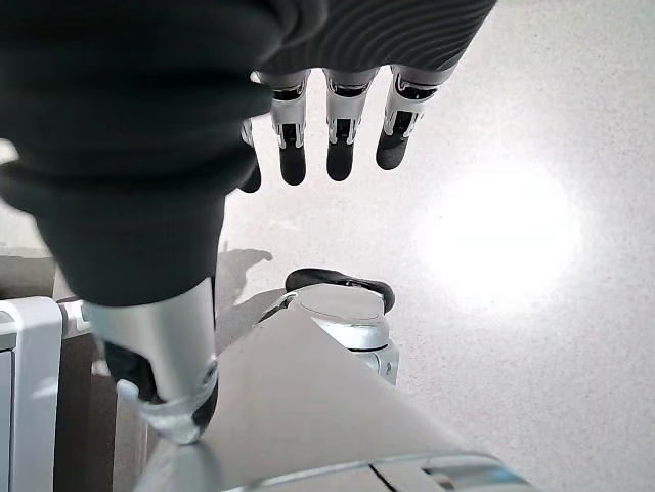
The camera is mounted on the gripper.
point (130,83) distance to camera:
0.04 m.
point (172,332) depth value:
0.07 m.
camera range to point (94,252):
0.05 m.
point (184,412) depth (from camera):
0.08 m.
